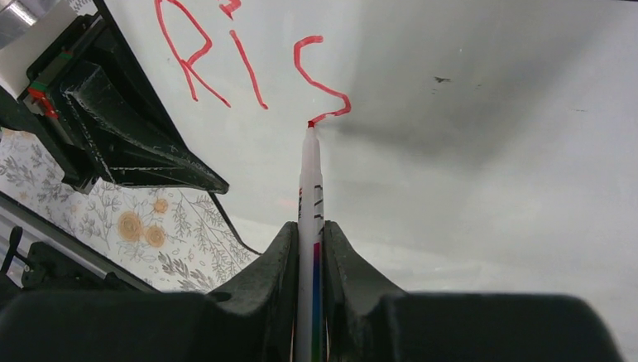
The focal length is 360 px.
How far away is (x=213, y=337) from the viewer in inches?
1.51

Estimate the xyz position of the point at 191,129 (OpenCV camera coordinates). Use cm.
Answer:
(-7.9, -3.2, 22.0)

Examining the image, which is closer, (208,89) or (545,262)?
(208,89)

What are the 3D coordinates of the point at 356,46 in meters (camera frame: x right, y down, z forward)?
(0.014, -0.051, 0.136)

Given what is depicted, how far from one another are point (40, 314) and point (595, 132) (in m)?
0.168

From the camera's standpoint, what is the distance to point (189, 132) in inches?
8.80

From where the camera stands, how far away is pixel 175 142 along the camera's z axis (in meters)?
0.233

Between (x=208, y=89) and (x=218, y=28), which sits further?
(x=208, y=89)

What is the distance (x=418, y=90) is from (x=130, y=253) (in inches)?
17.22

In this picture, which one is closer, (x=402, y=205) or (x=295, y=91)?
(x=295, y=91)

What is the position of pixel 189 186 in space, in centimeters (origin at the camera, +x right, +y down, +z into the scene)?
(-9.5, 0.4, 26.3)

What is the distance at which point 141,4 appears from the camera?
0.150 meters

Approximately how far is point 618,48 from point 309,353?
127mm

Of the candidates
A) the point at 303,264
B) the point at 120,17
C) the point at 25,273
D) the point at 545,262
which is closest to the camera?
the point at 303,264

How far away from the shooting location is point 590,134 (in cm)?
13.6

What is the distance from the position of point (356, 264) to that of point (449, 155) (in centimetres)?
9.5

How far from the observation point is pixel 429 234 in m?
0.234

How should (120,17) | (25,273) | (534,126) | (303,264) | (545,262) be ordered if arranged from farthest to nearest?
(25,273) > (545,262) > (120,17) > (534,126) > (303,264)

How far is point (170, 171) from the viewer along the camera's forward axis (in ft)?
0.822

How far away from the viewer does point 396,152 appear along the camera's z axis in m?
0.179

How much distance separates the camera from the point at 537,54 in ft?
0.385

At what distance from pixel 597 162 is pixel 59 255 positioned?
582mm

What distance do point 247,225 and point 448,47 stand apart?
0.797 ft
